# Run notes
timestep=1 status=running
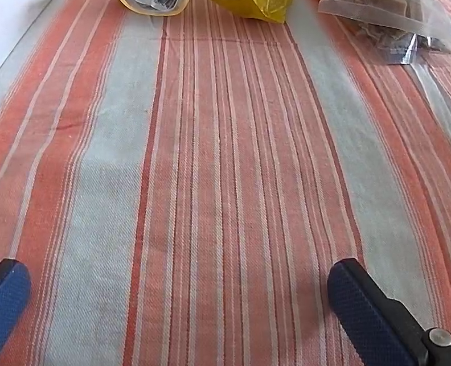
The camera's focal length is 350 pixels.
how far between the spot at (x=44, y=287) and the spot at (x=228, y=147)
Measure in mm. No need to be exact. About 94 millimeters.
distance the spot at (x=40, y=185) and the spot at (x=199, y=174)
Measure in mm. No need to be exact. About 67 millimeters.
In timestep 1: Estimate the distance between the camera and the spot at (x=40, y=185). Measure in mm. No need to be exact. About 131 millimeters.
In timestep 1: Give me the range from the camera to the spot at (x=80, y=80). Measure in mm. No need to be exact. About 172 millimeters.
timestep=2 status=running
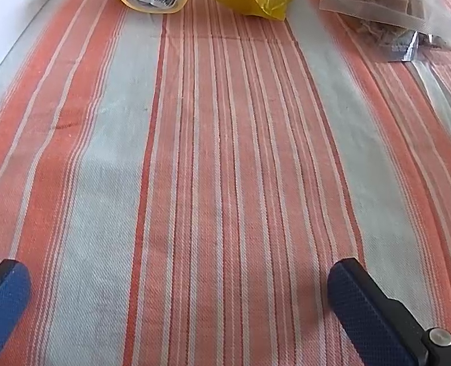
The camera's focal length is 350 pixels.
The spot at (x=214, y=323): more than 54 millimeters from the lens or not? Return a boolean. True
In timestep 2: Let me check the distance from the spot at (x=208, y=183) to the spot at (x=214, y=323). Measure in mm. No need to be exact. About 56 millimeters.
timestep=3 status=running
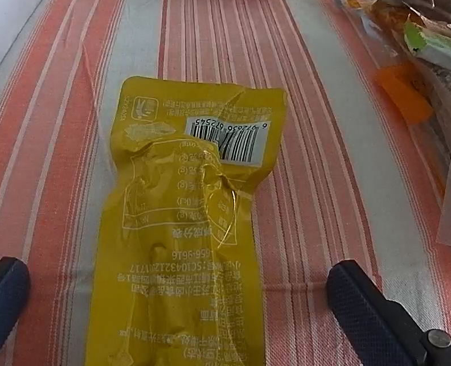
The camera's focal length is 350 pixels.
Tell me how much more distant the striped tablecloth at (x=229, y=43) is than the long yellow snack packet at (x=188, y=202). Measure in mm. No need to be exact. About 80 millimeters.
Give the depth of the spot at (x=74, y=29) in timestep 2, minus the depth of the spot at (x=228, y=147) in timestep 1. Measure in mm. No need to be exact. 46 millimeters.
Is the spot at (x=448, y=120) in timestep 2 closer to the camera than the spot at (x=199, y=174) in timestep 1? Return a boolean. False
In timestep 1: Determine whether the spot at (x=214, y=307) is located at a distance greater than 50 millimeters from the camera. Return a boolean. True
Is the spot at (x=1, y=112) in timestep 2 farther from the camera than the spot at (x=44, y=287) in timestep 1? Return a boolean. True
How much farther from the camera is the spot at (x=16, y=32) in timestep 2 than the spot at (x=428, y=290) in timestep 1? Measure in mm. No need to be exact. 64 millimeters.
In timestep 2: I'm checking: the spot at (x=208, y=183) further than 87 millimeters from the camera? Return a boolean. True
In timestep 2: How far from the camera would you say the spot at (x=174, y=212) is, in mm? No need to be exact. About 131 millimeters.
